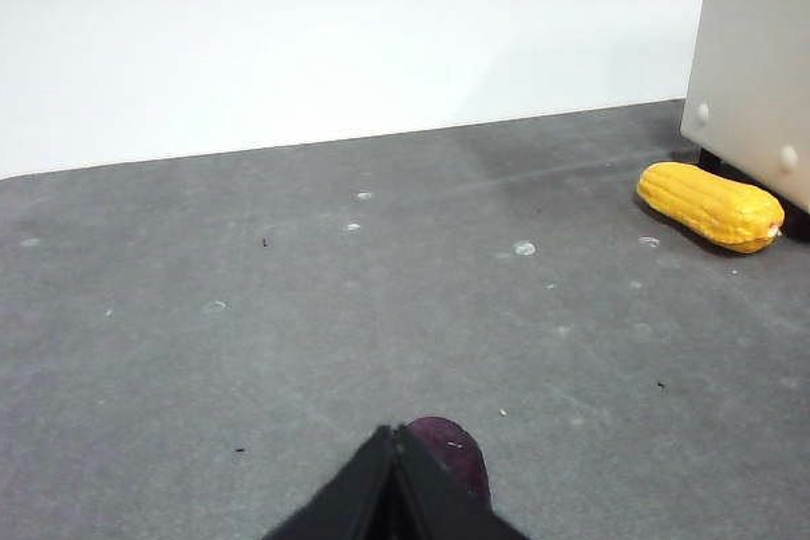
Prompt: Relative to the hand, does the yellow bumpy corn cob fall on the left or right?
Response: Right, as far as I can tell.

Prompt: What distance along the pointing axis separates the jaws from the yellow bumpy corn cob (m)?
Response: Around 0.300 m to go.

